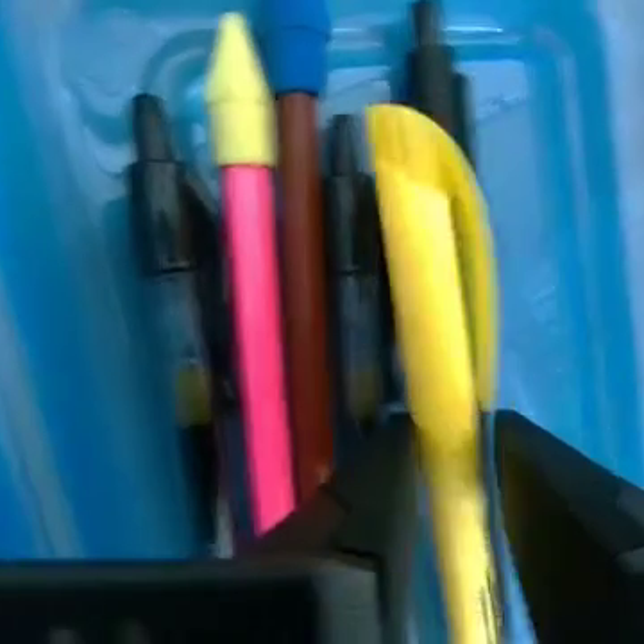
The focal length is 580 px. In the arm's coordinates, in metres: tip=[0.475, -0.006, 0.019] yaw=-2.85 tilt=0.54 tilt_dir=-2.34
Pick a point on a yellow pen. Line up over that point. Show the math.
Yellow pen: at (437, 322)
Going straight down, the gripper lands at: (448, 429)
Offset right in the image ~ -0.009 m
Offset up in the image ~ 0.022 m
Image right, in the arm's axes = (cos(yaw), sin(yaw)) = (cos(-2.85), sin(-2.85)) = (-0.958, -0.287)
Image up, in the arm's axes = (-sin(yaw), cos(yaw)) = (0.287, -0.958)
Move = offset right * image right + offset up * image up = -0.009 * (-0.958, -0.287) + 0.022 * (0.287, -0.958) = (0.015, -0.018) m
Target = tip + move = (0.475, -0.006) + (0.015, -0.018) = (0.490, -0.024) m
Distance to move = sqrt(0.015**2 + (-0.018)**2) = 0.023 m
Lined up already (within 0.02 m)? 0.023 >= 0.02, so no
